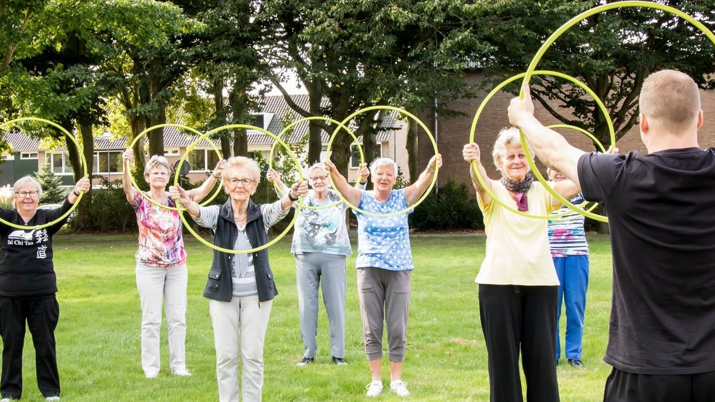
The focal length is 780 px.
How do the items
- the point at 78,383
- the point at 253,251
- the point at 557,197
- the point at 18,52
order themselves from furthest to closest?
the point at 18,52
the point at 78,383
the point at 253,251
the point at 557,197

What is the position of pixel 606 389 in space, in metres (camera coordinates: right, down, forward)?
(1.09, 0.82, 3.32)

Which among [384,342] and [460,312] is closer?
[384,342]

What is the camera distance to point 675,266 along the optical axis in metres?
3.10

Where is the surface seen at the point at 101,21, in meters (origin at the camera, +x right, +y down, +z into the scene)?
(-5.77, -4.06, 17.99)

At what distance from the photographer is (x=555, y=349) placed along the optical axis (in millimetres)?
5564

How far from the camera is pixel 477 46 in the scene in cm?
2278

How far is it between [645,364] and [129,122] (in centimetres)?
3437

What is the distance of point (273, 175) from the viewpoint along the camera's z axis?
713cm

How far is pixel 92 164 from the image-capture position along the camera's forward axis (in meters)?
34.6

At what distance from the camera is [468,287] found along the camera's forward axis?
15.2 meters

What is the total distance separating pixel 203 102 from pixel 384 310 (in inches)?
1321

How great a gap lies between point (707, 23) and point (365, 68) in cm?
1275

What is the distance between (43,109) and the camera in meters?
17.2

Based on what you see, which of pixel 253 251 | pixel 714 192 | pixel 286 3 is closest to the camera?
pixel 714 192

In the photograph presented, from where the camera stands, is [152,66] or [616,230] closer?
[616,230]

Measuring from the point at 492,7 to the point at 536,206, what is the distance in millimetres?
17985

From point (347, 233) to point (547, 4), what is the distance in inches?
689

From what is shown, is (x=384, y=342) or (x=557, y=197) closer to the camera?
(x=557, y=197)

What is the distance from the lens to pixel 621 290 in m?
3.27

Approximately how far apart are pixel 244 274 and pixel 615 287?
13.0 feet

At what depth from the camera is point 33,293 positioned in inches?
293

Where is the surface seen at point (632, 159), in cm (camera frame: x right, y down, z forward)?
(114, -17, 317)
